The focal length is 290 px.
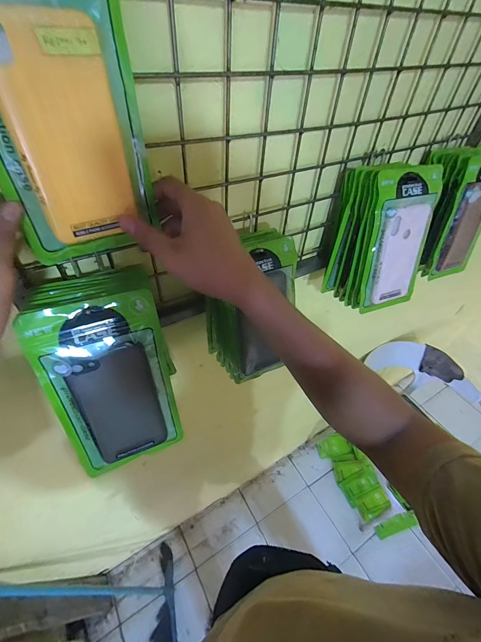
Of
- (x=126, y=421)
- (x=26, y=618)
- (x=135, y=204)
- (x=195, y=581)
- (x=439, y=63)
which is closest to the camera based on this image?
(x=135, y=204)

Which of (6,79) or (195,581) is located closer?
(6,79)

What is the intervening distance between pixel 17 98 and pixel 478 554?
0.462 meters

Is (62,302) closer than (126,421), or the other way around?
(62,302)

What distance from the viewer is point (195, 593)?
3.792 ft

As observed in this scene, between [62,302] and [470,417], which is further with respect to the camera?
[470,417]

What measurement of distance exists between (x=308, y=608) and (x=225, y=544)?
116.6 centimetres

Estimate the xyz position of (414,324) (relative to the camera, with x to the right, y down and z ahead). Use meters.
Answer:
(1.043, 0.019, 1.753)

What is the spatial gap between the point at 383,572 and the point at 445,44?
1.668 m

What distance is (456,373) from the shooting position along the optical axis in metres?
1.157

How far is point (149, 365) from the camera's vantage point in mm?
309

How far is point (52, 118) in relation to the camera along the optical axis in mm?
205

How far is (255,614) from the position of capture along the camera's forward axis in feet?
1.163

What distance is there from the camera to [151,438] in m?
0.352

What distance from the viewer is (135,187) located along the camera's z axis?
0.866 feet

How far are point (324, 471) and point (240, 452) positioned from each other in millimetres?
536

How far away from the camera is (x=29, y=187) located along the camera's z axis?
223mm

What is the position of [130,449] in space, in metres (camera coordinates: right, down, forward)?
(-0.128, 0.149, 0.346)

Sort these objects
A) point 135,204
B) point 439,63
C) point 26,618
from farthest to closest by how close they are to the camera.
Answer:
point 26,618 > point 439,63 > point 135,204

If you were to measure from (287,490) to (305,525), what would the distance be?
0.153 m

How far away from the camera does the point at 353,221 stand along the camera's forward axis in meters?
0.435

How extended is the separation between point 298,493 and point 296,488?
25mm

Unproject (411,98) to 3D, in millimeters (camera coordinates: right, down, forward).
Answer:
(241, -313, 405)
